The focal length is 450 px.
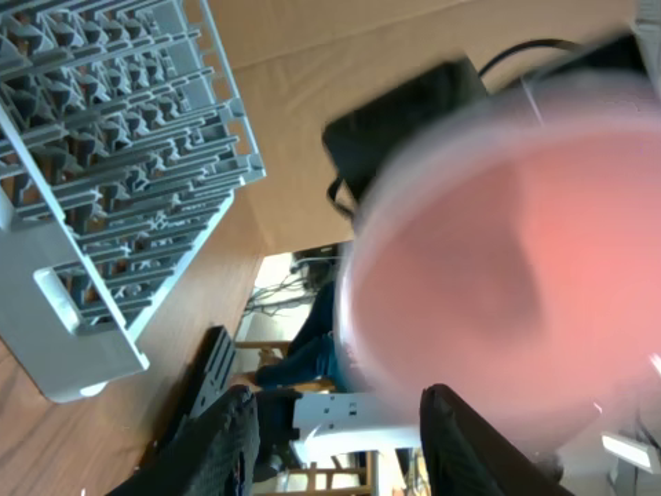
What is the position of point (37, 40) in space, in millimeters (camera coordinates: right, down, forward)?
(-283, -201, 432)

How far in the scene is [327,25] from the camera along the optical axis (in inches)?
31.39

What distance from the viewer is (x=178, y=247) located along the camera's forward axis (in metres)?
0.54

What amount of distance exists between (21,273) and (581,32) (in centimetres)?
91.7

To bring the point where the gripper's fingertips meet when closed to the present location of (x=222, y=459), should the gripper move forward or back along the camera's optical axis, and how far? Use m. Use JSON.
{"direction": "back", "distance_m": 0.017}

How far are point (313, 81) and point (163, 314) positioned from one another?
1.689 ft

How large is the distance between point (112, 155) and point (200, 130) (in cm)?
22.0

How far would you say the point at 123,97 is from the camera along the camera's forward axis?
1.779 feet

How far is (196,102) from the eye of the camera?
0.72m

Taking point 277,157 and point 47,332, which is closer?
point 47,332

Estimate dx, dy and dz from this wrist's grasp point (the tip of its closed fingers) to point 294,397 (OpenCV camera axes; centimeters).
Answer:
(-4.0, 13.1, 39.7)

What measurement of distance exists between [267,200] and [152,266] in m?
0.48

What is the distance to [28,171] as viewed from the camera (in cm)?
29.7

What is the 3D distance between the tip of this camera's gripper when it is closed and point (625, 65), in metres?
0.17

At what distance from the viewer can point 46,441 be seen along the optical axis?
38.0 cm

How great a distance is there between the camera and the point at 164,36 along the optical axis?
65.1cm

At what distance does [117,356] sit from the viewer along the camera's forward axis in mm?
369

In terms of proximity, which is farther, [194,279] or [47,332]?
[194,279]

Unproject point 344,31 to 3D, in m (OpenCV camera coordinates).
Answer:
(0.026, -0.389, 0.800)

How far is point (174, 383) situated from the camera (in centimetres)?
58.0

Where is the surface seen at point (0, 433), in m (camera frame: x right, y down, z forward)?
(-0.254, 0.143, 0.343)

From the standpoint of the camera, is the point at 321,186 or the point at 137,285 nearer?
the point at 137,285

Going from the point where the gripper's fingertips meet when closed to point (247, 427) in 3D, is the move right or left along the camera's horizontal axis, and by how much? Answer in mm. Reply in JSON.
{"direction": "left", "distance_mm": 18}

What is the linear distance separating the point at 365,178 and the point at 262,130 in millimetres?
745

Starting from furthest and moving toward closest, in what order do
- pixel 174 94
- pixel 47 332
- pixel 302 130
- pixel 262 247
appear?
pixel 262 247
pixel 302 130
pixel 174 94
pixel 47 332

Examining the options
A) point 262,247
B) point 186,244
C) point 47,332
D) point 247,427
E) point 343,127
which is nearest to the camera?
point 247,427

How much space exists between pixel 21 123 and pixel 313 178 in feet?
1.95
